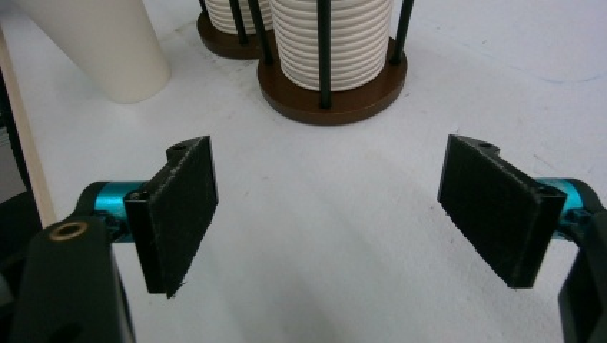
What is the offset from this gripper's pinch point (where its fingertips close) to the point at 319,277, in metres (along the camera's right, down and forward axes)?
(-0.001, 0.044, 0.035)

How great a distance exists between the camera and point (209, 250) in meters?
0.161

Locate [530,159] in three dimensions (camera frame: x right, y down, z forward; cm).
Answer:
(12.9, -0.7, 17.5)

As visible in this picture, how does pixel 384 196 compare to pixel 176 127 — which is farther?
pixel 176 127

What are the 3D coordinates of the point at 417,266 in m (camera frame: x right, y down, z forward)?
(0.054, 0.045, 0.146)

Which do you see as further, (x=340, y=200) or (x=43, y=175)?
(x=43, y=175)

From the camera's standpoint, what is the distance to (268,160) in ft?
0.630

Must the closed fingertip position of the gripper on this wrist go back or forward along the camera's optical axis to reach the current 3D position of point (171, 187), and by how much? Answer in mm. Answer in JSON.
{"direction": "back", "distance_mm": 31}

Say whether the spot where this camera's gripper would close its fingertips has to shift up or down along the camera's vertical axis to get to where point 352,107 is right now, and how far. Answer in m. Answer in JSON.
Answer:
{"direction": "up", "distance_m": 0.047}

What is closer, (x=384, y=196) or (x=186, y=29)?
(x=384, y=196)

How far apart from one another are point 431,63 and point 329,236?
158 millimetres

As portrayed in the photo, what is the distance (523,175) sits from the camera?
3.11 inches

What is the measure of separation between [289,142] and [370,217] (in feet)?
0.233

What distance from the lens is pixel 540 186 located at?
0.241ft

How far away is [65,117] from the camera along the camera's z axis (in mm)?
236

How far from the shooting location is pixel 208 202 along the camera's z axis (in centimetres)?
10.8

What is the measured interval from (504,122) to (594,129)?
4.8cm

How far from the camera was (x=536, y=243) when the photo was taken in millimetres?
73

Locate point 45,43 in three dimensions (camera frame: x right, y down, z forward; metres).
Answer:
(-0.256, -0.127, 0.307)

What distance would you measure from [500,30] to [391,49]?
0.101m

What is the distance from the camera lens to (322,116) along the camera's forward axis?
197 mm

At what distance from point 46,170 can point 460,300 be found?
0.257 metres

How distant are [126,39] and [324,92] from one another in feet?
0.450

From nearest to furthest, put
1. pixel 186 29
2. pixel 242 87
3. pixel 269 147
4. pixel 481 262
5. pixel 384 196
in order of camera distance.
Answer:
pixel 481 262 < pixel 384 196 < pixel 269 147 < pixel 242 87 < pixel 186 29

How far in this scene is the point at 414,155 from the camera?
0.184 meters

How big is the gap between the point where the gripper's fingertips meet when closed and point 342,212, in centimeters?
5.8

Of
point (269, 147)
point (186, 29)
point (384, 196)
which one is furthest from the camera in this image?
point (186, 29)
